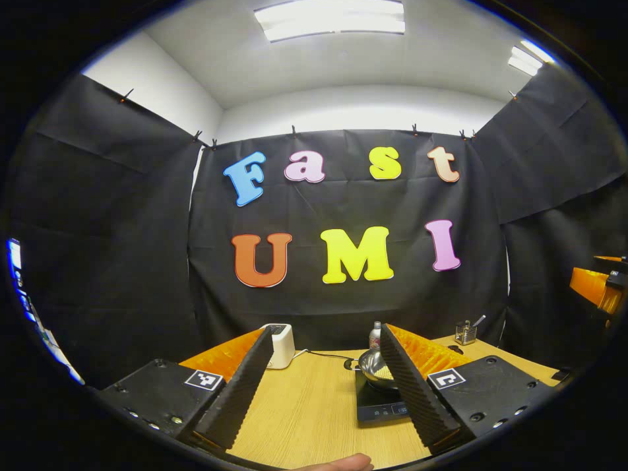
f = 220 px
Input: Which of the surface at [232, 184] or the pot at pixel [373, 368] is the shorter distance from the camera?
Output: The pot at pixel [373, 368].
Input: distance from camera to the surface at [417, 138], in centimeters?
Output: 119.4 centimeters.
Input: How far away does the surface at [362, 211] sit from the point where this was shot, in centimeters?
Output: 110.7 centimeters.
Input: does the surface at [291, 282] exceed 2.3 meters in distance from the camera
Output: No.
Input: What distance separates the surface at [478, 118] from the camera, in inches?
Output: 51.8 inches.
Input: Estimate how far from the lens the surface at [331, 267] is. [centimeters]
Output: 102.7 centimeters.
